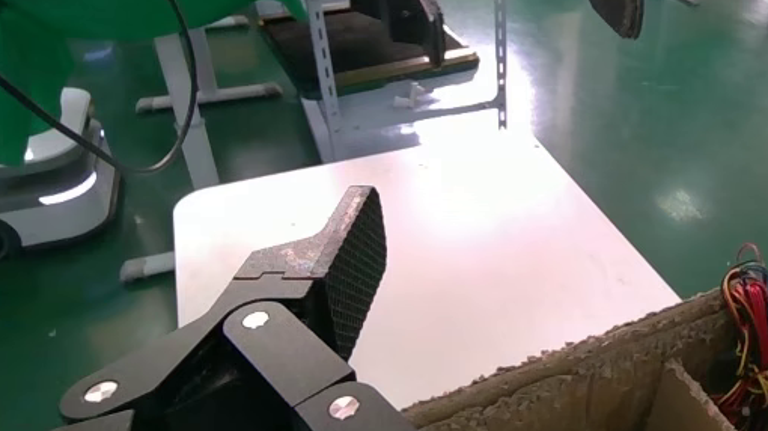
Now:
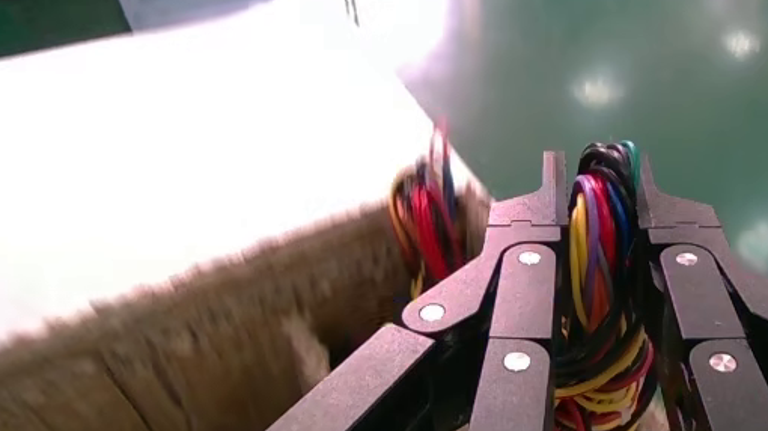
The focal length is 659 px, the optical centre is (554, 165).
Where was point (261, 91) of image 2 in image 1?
[486, 202]
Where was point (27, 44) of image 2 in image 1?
[226, 148]
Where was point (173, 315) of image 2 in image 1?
[608, 353]
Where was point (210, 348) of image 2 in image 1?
[616, 377]
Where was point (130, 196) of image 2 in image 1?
[406, 281]
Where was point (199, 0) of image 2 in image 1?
[384, 119]
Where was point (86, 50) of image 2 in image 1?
[350, 165]
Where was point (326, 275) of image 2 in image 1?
[679, 335]
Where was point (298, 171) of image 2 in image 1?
[527, 267]
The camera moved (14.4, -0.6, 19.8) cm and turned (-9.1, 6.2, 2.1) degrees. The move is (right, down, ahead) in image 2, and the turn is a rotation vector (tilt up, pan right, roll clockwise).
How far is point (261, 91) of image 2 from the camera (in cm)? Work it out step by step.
Same point in image 1: (486, 202)
Lens distortion: small
Corrected for the turn = (486, 202) rotated by (9.1, -6.2, -2.1) degrees = (412, 101)
Shift in x = 412 - 261 = 151 px
Pixels from centre = 412 - 554 = -142 px
Depth = (focal length * move right - pixels from centre * move ahead) / shift = (659 * 14.4 - (-142) * 19.8) / 151 = (9489.6 - (-2811.6)) / 151 = 12301.2 / 151 = 81.5 cm
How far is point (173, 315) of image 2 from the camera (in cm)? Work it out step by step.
Same point in image 1: (608, 353)
Lens distortion: small
Corrected for the turn = (608, 353) rotated by (9.1, -6.2, -2.1) degrees = (541, 243)
Shift in x = 541 - 173 = 368 px
Pixels from centre = 541 - 554 = -13 px
Depth = (focal length * move right - pixels from centre * move ahead) / shift = (659 * 14.4 - (-13) * 19.8) / 368 = (9489.6 - (-257.4)) / 368 = 9747 / 368 = 26.5 cm
